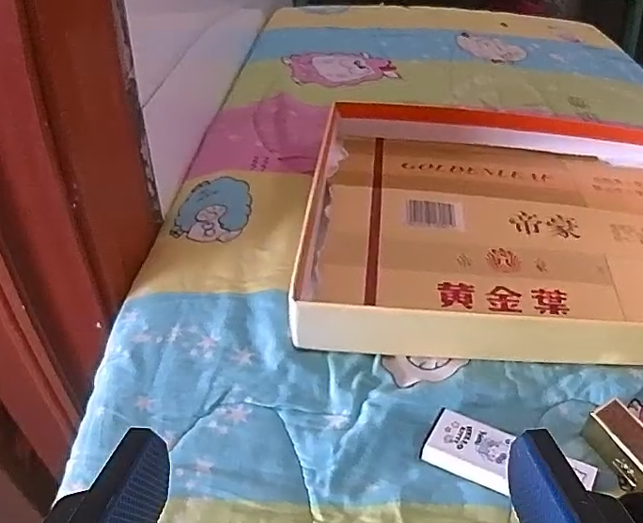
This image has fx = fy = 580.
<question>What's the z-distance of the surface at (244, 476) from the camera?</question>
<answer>24 cm.</answer>
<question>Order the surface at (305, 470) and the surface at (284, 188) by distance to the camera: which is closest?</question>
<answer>The surface at (305, 470).</answer>
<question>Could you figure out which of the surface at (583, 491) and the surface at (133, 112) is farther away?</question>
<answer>The surface at (133, 112).</answer>
